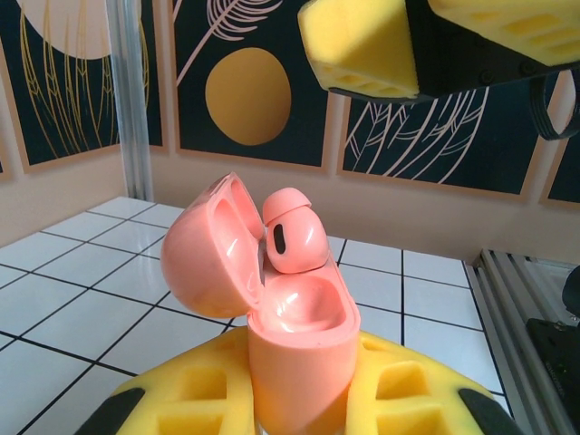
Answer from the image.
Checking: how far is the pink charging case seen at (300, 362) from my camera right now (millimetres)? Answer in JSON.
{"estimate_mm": 59}
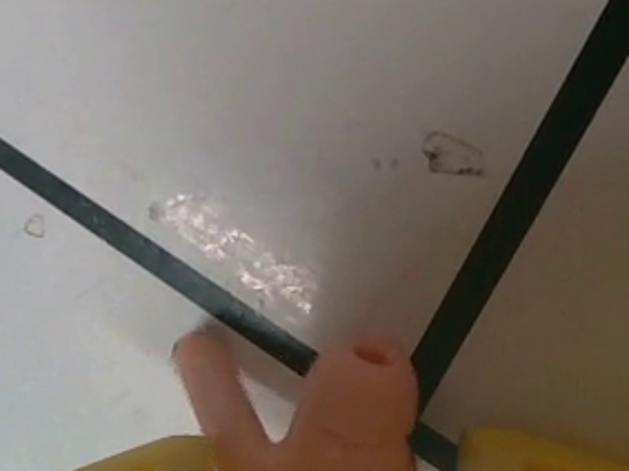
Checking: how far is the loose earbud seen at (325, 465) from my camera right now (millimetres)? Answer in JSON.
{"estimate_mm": 94}
